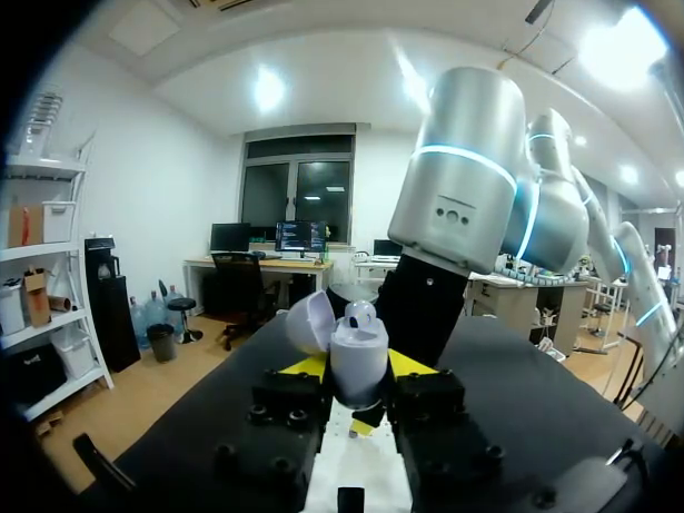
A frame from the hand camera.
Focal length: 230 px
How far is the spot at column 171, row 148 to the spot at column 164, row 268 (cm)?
129 centimeters
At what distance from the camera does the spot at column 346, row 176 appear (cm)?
290 centimeters
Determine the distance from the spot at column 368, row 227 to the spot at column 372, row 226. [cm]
4 centimeters
